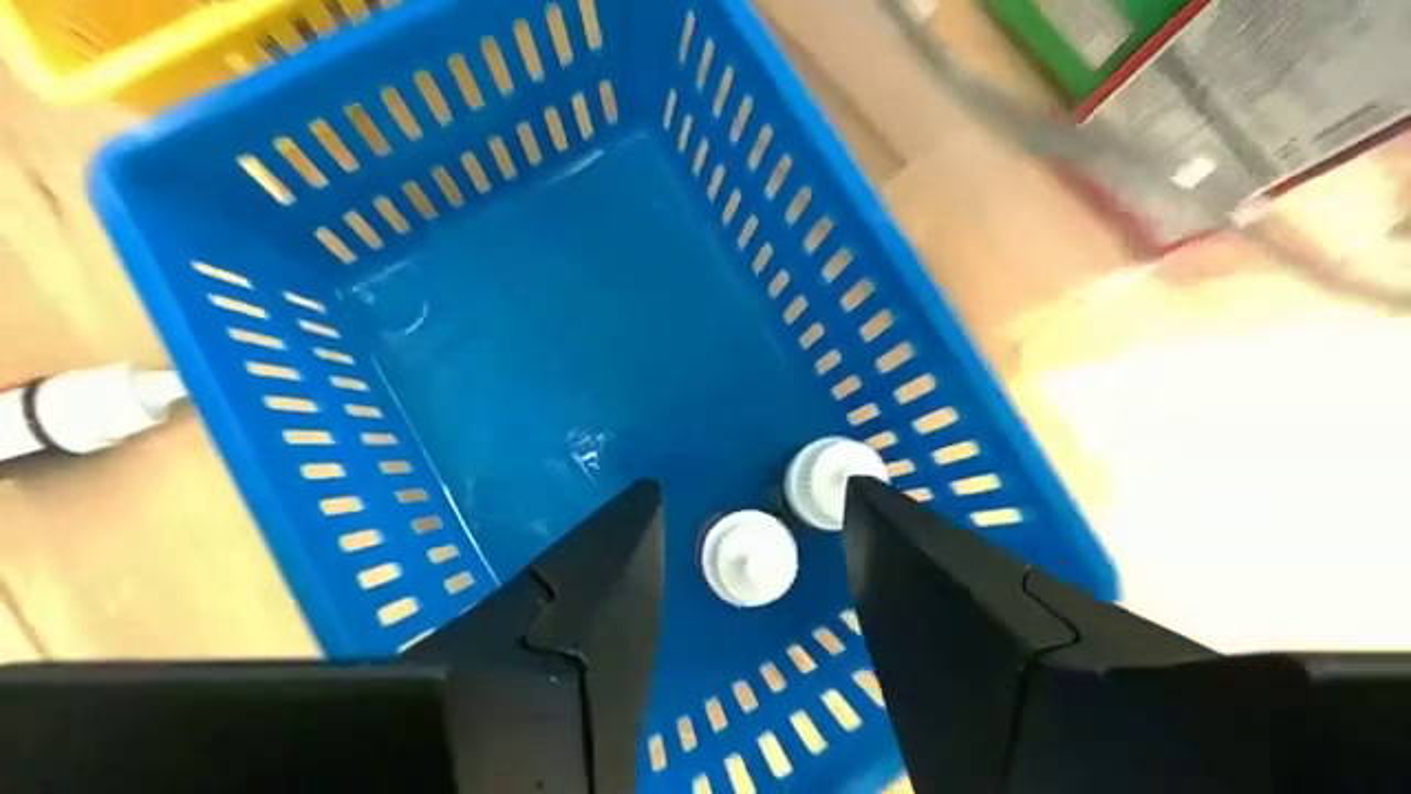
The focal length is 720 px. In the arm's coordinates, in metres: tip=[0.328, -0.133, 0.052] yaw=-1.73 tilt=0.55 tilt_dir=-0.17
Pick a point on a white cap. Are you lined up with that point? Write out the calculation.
White cap: at (746, 548)
Going straight down, the gripper lands at: (761, 519)
Offset right in the picture ≈ -0.002 m
Offset up in the picture ≈ -0.004 m
Picture right, in the arm's axes = (cos(yaw), sin(yaw)) = (cos(-1.73), sin(-1.73)) = (-0.159, -0.987)
Picture up, in the arm's axes = (-sin(yaw), cos(yaw)) = (0.987, -0.159)
Move = offset right * picture right + offset up * picture up = -0.002 * (-0.159, -0.987) + (-0.004) * (0.987, -0.159) = (-0.004, 0.003) m
Target = tip + move = (0.328, -0.133) + (-0.004, 0.003) = (0.324, -0.130) m
Length of the move = sqrt((-0.004)^2 + 0.003^2) = 0.005 m
Lined up (within 0.02 m)? 0.005 < 0.02, so yes
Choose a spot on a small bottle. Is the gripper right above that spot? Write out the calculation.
Small bottle: at (80, 409)
Going straight down, the gripper lands at: (761, 519)
Offset right in the picture ≈ -0.141 m
Offset up in the picture ≈ 0.022 m
Picture right, in the arm's axes = (cos(yaw), sin(yaw)) = (cos(-1.73), sin(-1.73)) = (-0.159, -0.987)
Picture up, in the arm's axes = (-sin(yaw), cos(yaw)) = (0.987, -0.159)
Move = offset right * picture right + offset up * picture up = -0.141 * (-0.159, -0.987) + 0.022 * (0.987, -0.159) = (0.044, 0.136) m
Target = tip + move = (0.328, -0.133) + (0.044, 0.136) = (0.372, 0.003) m
Length of the move = sqrt(0.044^2 + 0.136^2) = 0.143 m
Lined up (within 0.02 m)? 0.143 >= 0.02, so no
